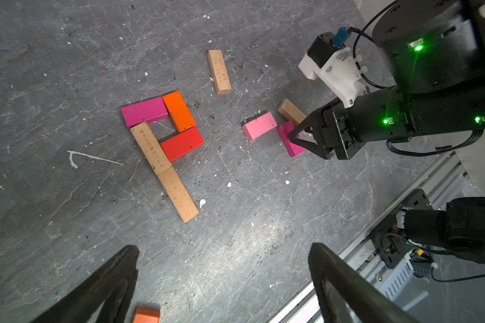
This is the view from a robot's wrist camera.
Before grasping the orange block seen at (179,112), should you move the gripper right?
no
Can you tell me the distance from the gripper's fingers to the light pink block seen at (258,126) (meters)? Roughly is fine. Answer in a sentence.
From the fingertips, the distance to the light pink block seen at (258,126) comes to 0.25 meters.
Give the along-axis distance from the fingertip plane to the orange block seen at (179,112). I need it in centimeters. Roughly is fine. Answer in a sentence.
Looking down the gripper's axis, the fingertips are behind the orange block seen at (179,112) by 22 centimeters.
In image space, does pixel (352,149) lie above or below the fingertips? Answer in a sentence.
Pixel (352,149) appears above the fingertips in the photo.
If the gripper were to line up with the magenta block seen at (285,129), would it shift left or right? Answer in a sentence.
With the gripper as reference, the magenta block seen at (285,129) sits to the right.
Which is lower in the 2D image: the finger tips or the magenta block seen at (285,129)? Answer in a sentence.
In the 2D image, the finger tips appear lower than the magenta block seen at (285,129).
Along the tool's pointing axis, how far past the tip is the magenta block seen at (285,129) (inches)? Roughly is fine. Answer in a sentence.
Only counting the approach direction, the magenta block seen at (285,129) is forward of the fingertip plane by 10 inches.
